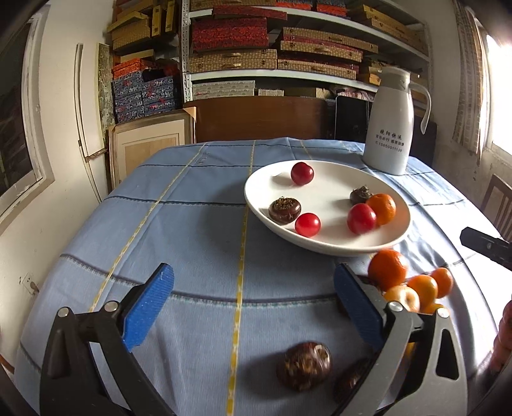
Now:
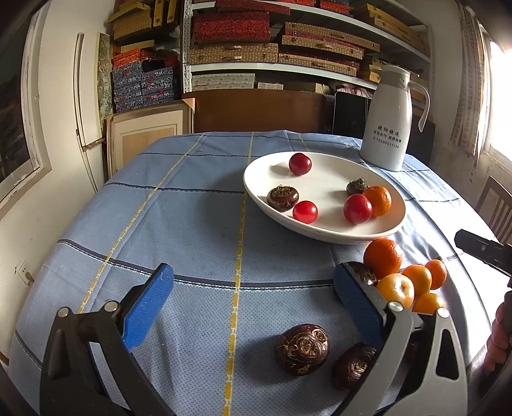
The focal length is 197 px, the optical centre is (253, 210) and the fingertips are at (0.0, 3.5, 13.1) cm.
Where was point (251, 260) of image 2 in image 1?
[252, 276]
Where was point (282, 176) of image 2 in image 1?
[284, 187]
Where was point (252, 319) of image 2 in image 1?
[254, 336]
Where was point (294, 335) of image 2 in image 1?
[295, 352]
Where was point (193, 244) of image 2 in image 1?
[194, 259]
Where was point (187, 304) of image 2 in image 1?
[189, 322]
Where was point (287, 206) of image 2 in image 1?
[289, 219]
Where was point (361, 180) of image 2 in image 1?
[365, 187]
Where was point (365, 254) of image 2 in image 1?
[369, 266]
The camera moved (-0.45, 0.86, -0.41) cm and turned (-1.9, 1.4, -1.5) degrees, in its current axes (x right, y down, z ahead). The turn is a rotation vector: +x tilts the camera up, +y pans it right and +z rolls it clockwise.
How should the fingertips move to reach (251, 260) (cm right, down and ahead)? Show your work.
Match in image 1: (252, 276)
Lens distortion: small
Without the rotation = (252, 276) rotated by (1.9, -1.4, 1.5) degrees = (246, 269)
Parallax in y = 269 − 260 = 9 px, too small to triangulate
Depth by eye ≈ 20.1 cm
Right of the camera ≈ -0.2 cm
Down from the camera ≈ 5.3 cm
Offset = (right, down, depth) − fingertips = (-0.2, 5.3, 20.1) − (0.0, 3.5, 13.1) = (-0.2, 1.8, 7.0) cm
Between the fingers? no
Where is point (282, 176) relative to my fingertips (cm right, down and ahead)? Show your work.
Match in image 1: (284, 187)
Lens distortion: small
Without the rotation = (284, 187) rotated by (1.9, -1.4, 1.5) degrees = (280, 181)
Parallax in y = 181 − 176 = 5 px, too small to triangulate
Depth by eye ≈ 33.9 cm
Right of the camera = (x − centre x) × depth / focal length = (282 − 253) × 33.9 / 197 = 5.0 cm
Down from the camera = (y − centre y) × depth / focal length = (176 − 210) × 33.9 / 197 = -5.9 cm
Offset = (right, down, depth) − fingertips = (5.0, -5.9, 33.9) − (0.0, 3.5, 13.1) = (5.0, -9.4, 20.8) cm
Between the fingers? no
